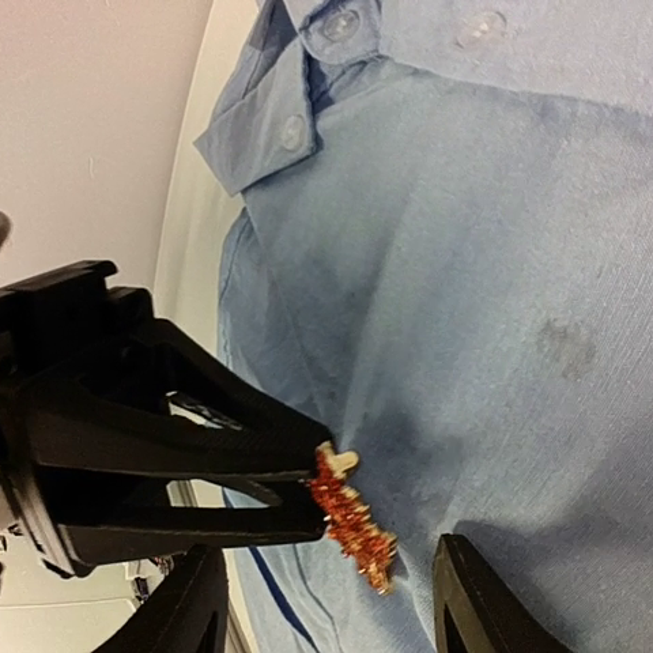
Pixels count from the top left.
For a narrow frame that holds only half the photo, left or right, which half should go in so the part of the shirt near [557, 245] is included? Right.
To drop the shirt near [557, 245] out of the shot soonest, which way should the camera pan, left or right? Left.
